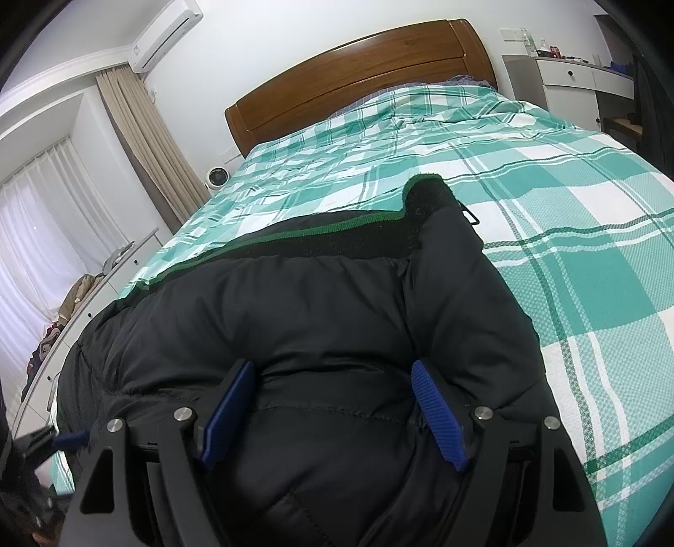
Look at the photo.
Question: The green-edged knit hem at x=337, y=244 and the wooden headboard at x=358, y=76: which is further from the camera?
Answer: the wooden headboard

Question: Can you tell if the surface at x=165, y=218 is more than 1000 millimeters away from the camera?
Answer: yes

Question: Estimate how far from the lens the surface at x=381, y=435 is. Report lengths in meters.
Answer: 0.084 meters

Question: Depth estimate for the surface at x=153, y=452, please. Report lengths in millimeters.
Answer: 50 millimeters

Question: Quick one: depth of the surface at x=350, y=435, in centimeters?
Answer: 8.3 centimeters

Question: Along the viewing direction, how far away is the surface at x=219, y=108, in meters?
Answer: 1.542 meters

